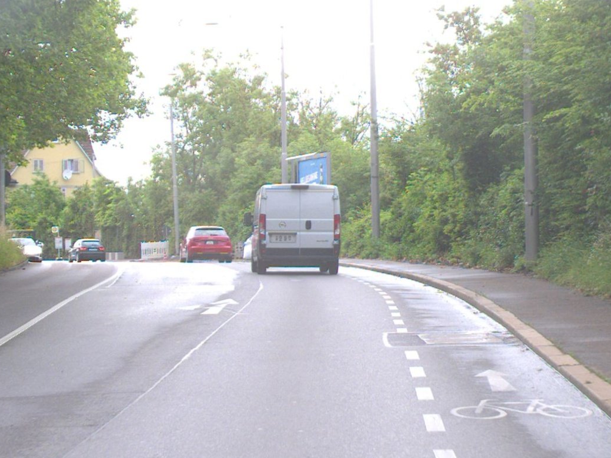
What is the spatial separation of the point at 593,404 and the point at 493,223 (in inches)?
1428

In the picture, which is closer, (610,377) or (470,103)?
(610,377)

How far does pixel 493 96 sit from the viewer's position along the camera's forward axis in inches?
2019

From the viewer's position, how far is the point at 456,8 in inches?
2212

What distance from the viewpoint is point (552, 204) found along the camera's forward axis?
39.6m

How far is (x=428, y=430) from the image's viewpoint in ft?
43.8

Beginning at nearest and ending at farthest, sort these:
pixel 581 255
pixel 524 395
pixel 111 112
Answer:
pixel 524 395
pixel 581 255
pixel 111 112

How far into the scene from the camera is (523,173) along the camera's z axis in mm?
48902

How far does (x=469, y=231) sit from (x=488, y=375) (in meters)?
37.4

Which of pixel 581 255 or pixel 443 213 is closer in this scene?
pixel 581 255

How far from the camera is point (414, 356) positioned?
1953cm

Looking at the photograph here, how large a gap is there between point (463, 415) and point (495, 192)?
37.5 m

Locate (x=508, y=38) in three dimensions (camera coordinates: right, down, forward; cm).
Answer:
(486, -452, 4811)

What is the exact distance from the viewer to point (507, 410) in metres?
14.5

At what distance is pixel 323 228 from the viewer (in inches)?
1927

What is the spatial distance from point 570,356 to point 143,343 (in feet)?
17.6

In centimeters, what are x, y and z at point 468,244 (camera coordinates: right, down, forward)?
(449, 42, 5531)

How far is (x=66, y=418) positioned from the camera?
14444 mm

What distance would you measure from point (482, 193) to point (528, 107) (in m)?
6.30

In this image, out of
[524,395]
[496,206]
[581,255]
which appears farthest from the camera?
[496,206]

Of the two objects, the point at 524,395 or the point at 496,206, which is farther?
the point at 496,206

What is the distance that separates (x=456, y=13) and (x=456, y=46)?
4.72 ft

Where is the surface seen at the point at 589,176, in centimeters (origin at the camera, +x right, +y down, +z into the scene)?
(526, -96, 3731)
